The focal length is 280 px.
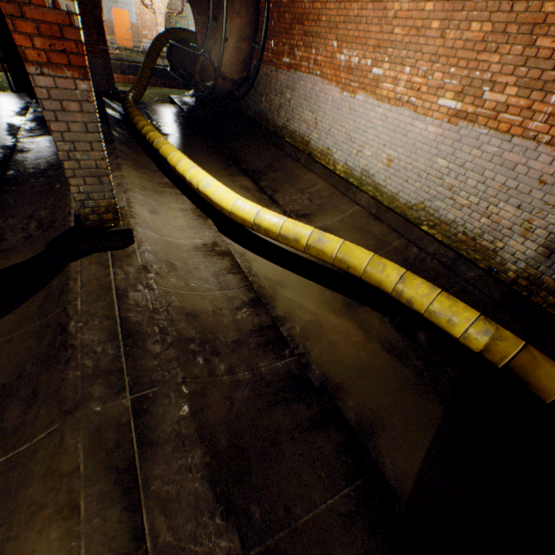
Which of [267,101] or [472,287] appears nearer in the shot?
[472,287]

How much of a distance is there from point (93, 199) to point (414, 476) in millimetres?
4443

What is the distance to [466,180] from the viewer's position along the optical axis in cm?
410

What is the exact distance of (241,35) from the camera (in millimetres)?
7184

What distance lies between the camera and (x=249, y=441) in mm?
2297

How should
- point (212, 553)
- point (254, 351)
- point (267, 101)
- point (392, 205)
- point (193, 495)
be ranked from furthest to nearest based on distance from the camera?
point (267, 101) → point (392, 205) → point (254, 351) → point (193, 495) → point (212, 553)

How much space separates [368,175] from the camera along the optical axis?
18.6ft

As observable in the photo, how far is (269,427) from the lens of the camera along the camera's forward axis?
248 centimetres

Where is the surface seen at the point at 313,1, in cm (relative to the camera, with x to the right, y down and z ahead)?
(74, -570, 572)

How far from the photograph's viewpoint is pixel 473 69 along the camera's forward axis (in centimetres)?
371

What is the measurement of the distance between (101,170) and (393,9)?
4994mm

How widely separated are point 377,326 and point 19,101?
1342 centimetres

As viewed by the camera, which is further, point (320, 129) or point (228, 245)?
point (320, 129)

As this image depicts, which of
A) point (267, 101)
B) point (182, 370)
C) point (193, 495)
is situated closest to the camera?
point (193, 495)

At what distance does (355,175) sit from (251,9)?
5.16m

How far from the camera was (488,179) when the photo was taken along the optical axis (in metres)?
3.86

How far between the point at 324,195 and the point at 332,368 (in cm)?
428

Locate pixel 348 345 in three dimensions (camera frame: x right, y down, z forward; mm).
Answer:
(909, 875, 3568)

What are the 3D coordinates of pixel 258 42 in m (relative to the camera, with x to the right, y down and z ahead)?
(-0.55, -6.92, 8.19)

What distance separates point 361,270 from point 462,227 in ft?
6.02

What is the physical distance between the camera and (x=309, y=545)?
1908 millimetres

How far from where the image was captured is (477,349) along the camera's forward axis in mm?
3209

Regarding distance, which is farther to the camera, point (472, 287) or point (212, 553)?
point (472, 287)
